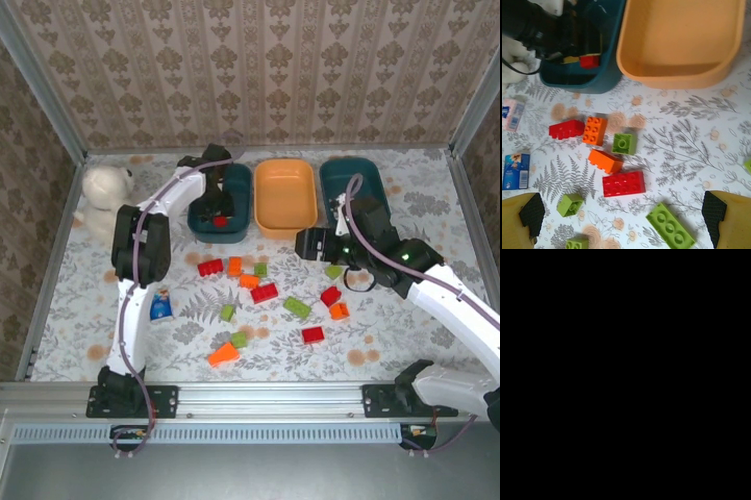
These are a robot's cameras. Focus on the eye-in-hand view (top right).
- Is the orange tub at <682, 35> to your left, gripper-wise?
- no
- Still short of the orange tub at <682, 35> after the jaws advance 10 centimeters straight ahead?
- yes
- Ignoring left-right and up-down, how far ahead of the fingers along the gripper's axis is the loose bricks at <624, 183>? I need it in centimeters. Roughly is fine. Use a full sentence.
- The gripper's remaining advance to be level with the loose bricks at <624, 183> is 17 centimeters.
